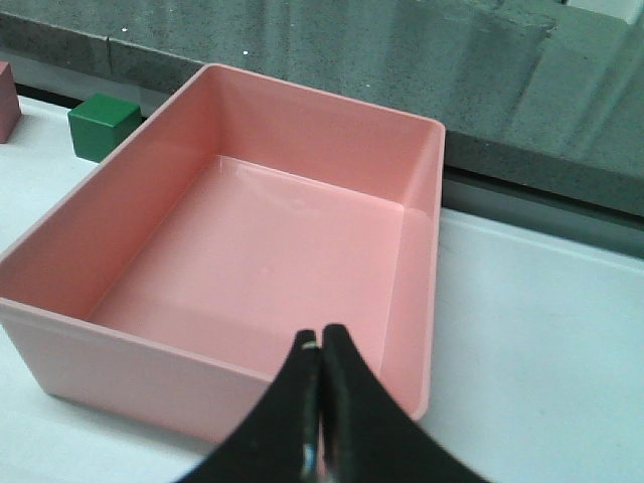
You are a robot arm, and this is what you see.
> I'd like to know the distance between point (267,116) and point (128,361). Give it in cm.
~31.2 centimetres
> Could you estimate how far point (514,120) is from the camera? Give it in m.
~0.531 metres
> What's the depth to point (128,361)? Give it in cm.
~26.4 centimetres
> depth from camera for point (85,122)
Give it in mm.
~480 millimetres
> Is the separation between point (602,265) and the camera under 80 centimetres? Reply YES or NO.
YES
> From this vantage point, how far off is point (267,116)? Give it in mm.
~509 millimetres
